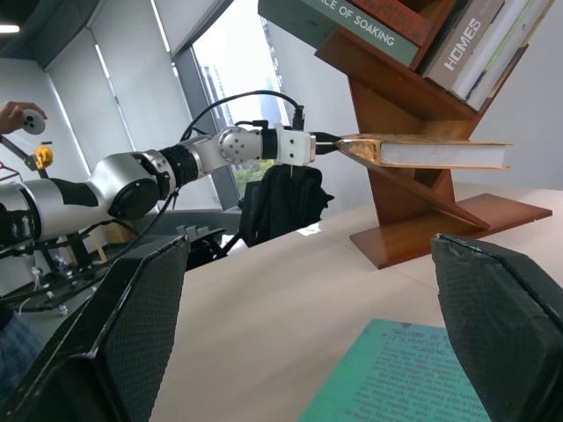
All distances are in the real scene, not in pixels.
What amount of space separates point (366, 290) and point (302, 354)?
0.13m

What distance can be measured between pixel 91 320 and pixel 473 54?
0.53 m

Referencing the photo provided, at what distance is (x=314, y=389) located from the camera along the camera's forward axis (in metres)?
0.32

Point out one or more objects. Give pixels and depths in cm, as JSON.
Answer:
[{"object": "book", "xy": [440, 150], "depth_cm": 37.6}]

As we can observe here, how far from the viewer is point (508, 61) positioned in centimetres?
45.2

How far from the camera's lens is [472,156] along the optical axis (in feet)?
1.26

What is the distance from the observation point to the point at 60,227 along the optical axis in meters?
0.36

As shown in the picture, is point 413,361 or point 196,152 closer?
point 413,361

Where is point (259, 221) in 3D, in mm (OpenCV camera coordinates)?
(-61, 36, 1243)

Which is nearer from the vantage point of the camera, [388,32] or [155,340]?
[155,340]

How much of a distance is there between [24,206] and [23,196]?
0.01m

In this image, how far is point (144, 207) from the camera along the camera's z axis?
422 mm

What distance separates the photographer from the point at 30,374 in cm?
5.6

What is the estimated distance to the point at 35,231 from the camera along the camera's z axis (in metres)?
0.34

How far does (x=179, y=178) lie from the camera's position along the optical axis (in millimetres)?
465

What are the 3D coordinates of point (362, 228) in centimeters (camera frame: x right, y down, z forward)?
(16.8, 3.3, 67.3)

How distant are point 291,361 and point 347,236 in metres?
0.34

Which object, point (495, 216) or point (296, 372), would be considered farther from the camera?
point (495, 216)
